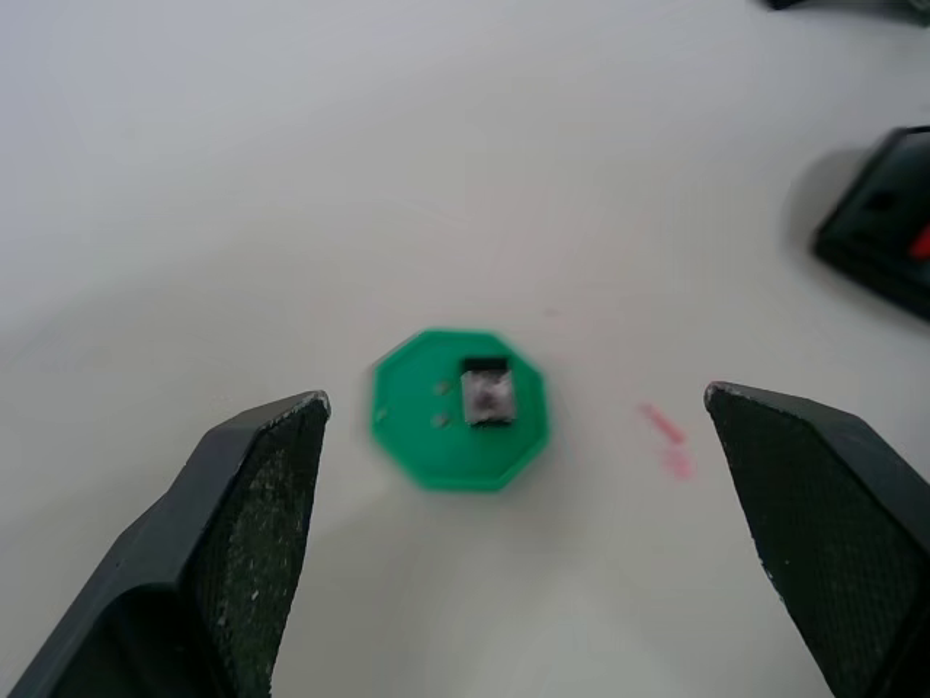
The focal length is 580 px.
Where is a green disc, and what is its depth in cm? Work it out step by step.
Pixel: (422, 428)
Edge pixels: (372, 410), (545, 410)
Apparent span = 545 - 372 = 173 px
Physical span ≈ 4.5 cm
Distance from the camera = focal length · physical span / apparent span = 580 · 4.5 / 173 = 15.1 cm
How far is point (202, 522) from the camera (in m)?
0.060
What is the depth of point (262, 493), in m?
0.072
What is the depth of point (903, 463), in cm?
6.7
